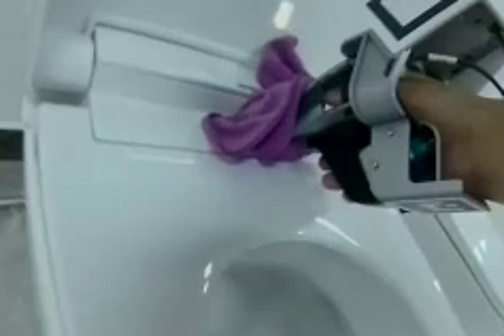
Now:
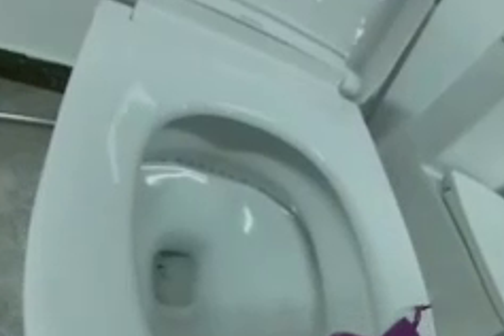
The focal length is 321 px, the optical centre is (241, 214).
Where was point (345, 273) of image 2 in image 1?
out of view
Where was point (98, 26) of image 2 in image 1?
[53, 175]
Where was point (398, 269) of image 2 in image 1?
out of view
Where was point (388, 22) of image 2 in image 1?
hidden
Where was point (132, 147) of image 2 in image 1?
out of view
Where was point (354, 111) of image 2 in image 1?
hidden
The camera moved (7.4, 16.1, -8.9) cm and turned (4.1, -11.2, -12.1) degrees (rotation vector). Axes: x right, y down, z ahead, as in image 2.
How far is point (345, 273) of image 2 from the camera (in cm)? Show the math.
Same point in image 1: out of view, so can't triangulate
Depth ≈ 34.8 cm
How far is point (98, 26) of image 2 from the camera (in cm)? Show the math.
Same point in image 1: (53, 175)
Lens distortion: too large to triangulate
Depth ≈ 28.2 cm
